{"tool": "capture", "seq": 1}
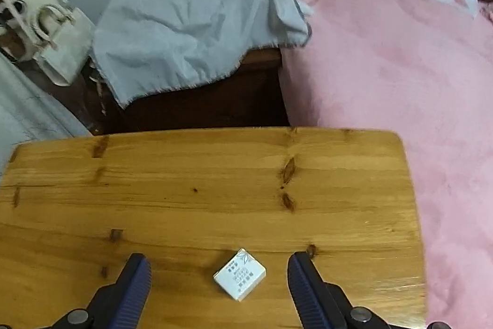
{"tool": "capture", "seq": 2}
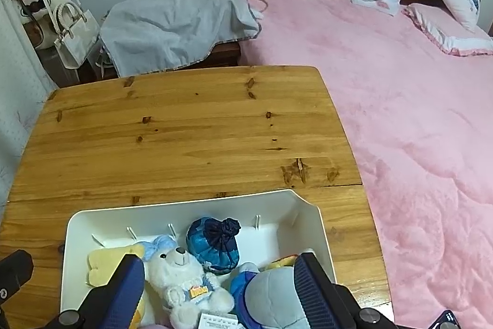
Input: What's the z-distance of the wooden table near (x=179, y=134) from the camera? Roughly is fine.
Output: The estimated depth of the wooden table near (x=179, y=134) from the camera is 514 mm.
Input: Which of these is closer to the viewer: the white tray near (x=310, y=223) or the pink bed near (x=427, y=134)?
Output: For the white tray near (x=310, y=223) versus the pink bed near (x=427, y=134), closer to the camera is the white tray.
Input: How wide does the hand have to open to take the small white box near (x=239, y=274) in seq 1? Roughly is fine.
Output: To fit around the small white box near (x=239, y=274) in seq 1, the fingers should spread 42 mm.
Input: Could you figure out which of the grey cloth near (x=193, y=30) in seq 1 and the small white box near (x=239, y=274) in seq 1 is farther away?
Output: Of the grey cloth near (x=193, y=30) in seq 1 and the small white box near (x=239, y=274) in seq 1, the one farther from the camera is the grey cloth.
